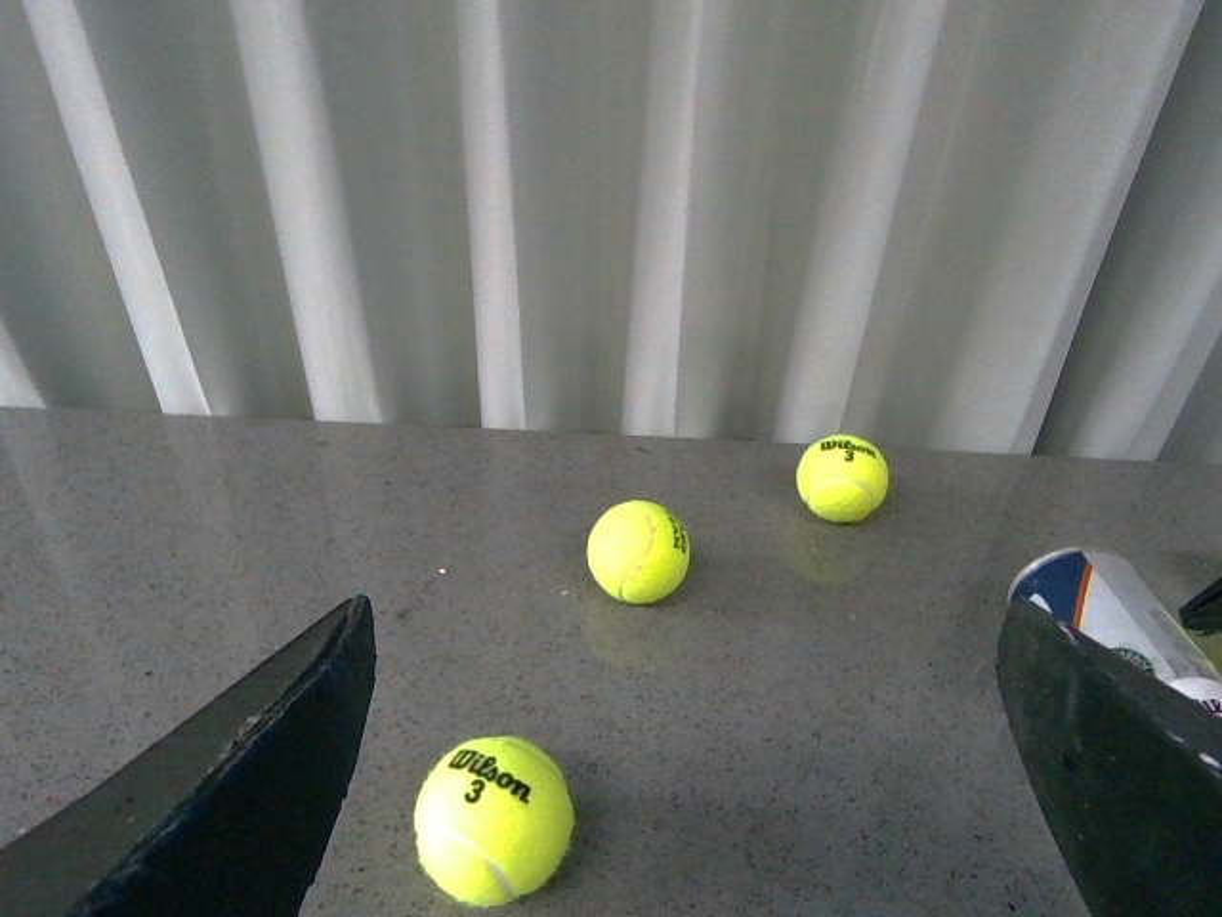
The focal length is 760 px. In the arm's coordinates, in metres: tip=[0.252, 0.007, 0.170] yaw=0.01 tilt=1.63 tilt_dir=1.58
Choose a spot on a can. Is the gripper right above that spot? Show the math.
Can: at (1108, 597)
Going straight down, the gripper lands: below the image
Gap right in the image ≈ 0.241 m
Gap up in the image ≈ 0.223 m
Image right, in the arm's axes = (cos(yaw), sin(yaw)) = (cos(0.01), sin(0.01)) = (1.000, 0.010)
Image up, in the arm's axes = (-sin(yaw), cos(yaw)) = (-0.010, 1.000)
Move = gap right × image right + gap up × image up = 0.241 × (1.000, 0.010) + 0.223 × (-0.010, 1.000) = (0.239, 0.225) m
New position = tip + move = (0.252, 0.007) + (0.239, 0.225) = (0.491, 0.232) m
Distance to move = √(0.239² + 0.225²) = 0.328 m
Lined up (within 0.02 m)? 0.328 ≥ 0.02, so no
